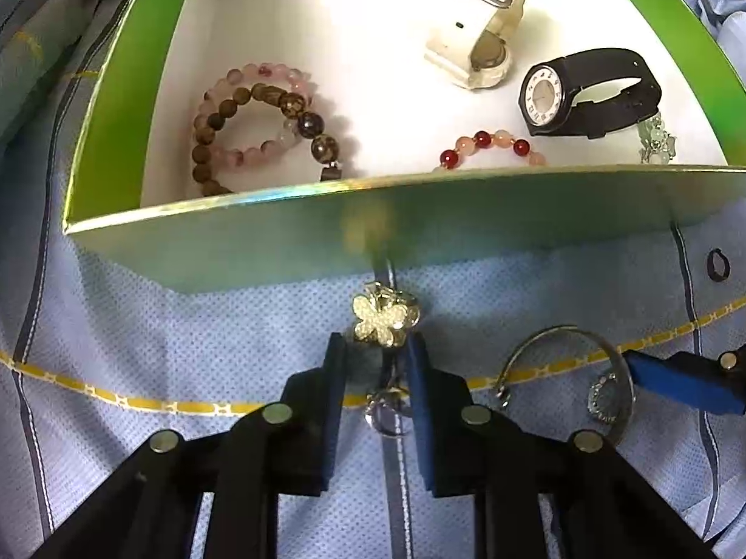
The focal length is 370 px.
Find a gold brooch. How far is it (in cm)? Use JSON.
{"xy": [385, 311], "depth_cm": 12.7}
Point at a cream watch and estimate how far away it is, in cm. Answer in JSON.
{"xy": [469, 45], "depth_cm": 12.8}
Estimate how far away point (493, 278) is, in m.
0.142
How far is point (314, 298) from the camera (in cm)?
13.4
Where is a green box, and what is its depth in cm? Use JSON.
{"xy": [283, 234], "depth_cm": 8.5}
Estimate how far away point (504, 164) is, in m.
0.156
